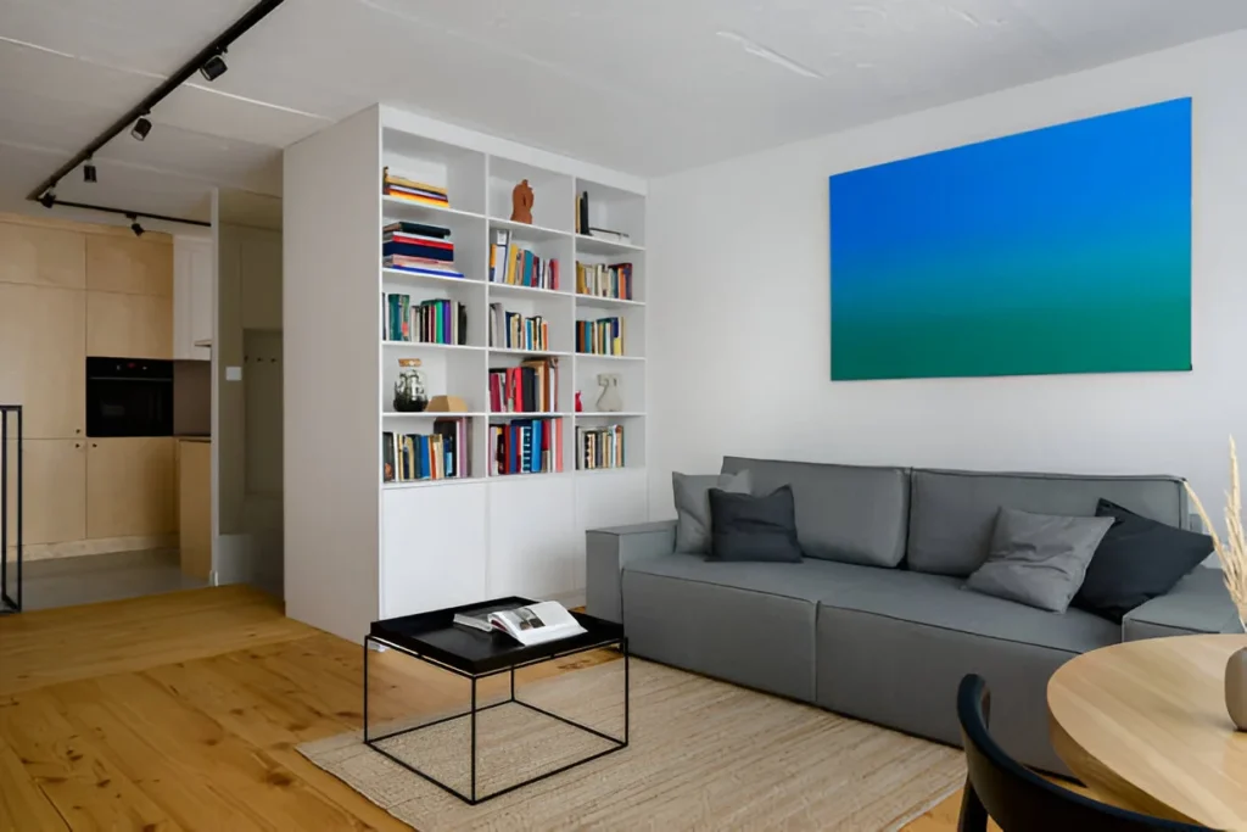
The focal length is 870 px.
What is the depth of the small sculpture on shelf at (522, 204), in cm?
494.1
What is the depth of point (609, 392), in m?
5.50
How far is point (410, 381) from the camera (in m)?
4.50
